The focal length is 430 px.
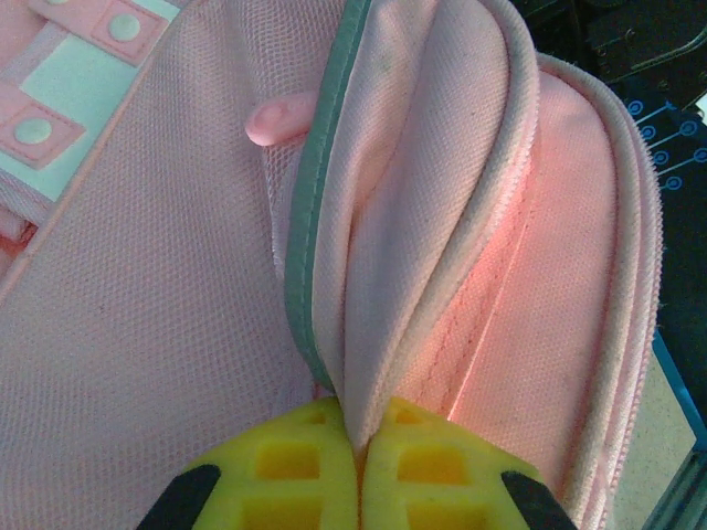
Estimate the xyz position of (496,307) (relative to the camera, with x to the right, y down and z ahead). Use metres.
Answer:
(0.034, 0.010, 0.101)

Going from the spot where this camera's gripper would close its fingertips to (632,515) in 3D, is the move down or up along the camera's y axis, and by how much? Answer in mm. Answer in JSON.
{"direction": "down", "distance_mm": 233}

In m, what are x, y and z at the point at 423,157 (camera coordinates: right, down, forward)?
(0.014, -0.021, 0.083)

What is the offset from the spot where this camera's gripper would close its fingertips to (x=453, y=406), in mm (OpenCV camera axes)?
(21, -3, 0)

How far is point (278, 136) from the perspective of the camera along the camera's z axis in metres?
0.118

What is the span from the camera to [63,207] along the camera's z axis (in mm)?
140

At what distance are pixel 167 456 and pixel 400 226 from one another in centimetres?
8.8

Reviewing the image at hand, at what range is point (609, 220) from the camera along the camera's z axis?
104mm

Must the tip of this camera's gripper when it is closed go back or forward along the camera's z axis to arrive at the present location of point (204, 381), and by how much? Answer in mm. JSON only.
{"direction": "forward", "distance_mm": 24}

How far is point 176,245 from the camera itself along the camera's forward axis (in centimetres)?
13.0

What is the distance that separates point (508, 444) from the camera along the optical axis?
0.299 ft

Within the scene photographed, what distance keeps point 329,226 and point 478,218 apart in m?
0.028

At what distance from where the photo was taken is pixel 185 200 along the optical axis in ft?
0.440

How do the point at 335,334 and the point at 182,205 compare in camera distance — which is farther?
the point at 182,205

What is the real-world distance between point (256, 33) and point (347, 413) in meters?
0.125

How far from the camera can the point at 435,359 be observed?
93 millimetres

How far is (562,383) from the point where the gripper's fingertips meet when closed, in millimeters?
45

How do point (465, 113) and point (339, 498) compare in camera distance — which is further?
point (465, 113)

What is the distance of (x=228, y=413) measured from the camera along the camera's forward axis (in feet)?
0.375

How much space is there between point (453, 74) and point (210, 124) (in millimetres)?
86

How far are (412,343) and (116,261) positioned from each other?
4.00 inches

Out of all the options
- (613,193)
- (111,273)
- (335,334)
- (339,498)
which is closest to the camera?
(339,498)

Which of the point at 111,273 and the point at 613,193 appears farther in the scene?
the point at 111,273

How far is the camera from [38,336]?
0.415 ft

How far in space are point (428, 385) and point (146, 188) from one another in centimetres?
10.8

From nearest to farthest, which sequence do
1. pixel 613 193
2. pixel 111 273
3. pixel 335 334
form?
1. pixel 335 334
2. pixel 613 193
3. pixel 111 273

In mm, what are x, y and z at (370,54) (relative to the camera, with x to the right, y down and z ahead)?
(4, -45, 91)
